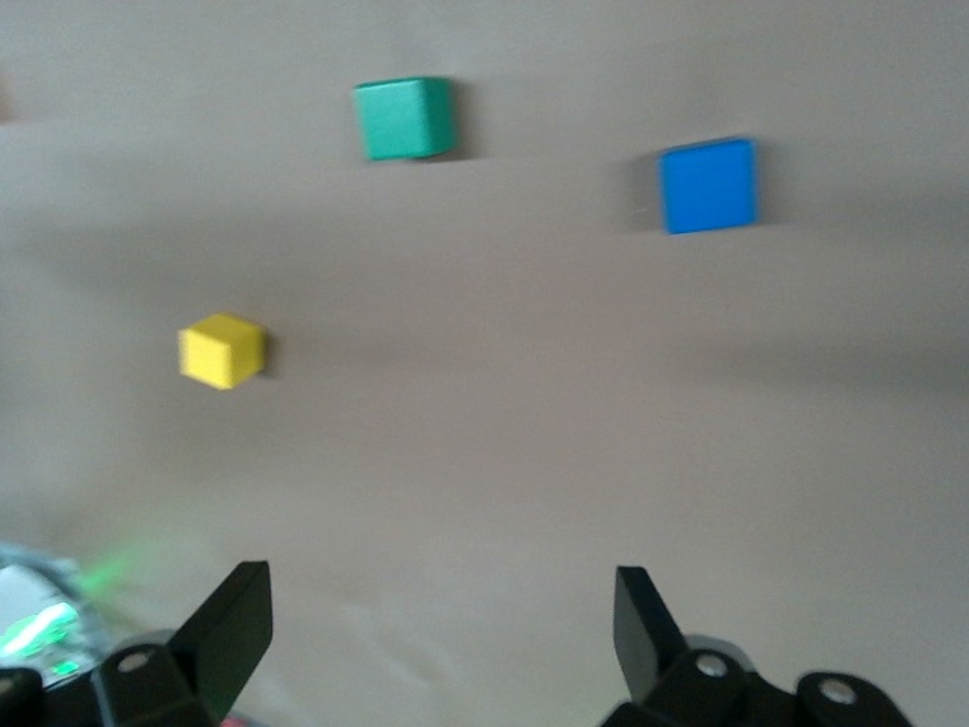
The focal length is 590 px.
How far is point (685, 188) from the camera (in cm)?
34.9
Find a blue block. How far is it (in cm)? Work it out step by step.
Pixel: (707, 180)
Edges: (663, 192), (755, 180)
Size in the image = √((755 − 663)² + (192 − 180)²) = 93 px
True size ≈ 5.1 cm
Distance = focal length × true size / size in the image = 590 × 5.1 / 93 = 32.4 cm
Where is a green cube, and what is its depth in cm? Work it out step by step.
Pixel: (405, 114)
Edges: (360, 123), (451, 113)
Size in the image = √((451 − 360)² + (123 − 113)²) = 92 px
True size ≈ 6.4 cm
Distance = focal length × true size / size in the image = 590 × 6.4 / 92 = 41.0 cm
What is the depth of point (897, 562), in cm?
45.3
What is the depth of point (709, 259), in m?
0.408
